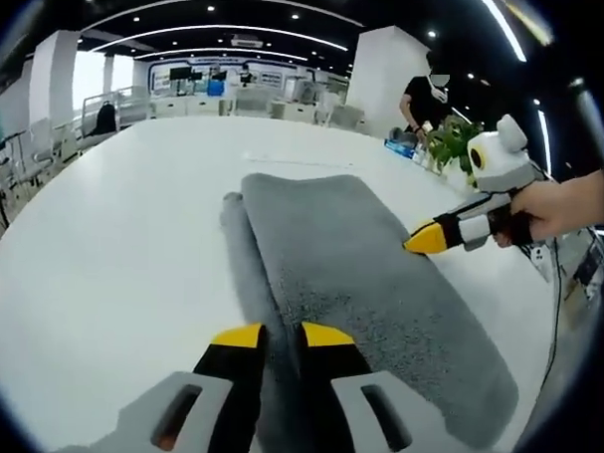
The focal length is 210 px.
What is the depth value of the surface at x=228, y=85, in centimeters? Looks like 241.4 centimeters.
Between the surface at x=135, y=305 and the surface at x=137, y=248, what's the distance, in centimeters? I get 6.2 centimeters.
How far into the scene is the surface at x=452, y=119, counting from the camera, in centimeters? It's roughly 59.2 centimeters from the lens.
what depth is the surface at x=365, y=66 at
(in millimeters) 2819 millimeters from the camera.
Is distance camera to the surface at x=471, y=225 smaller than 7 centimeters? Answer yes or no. No.
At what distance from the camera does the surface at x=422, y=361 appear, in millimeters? Roughly 100 millimeters.
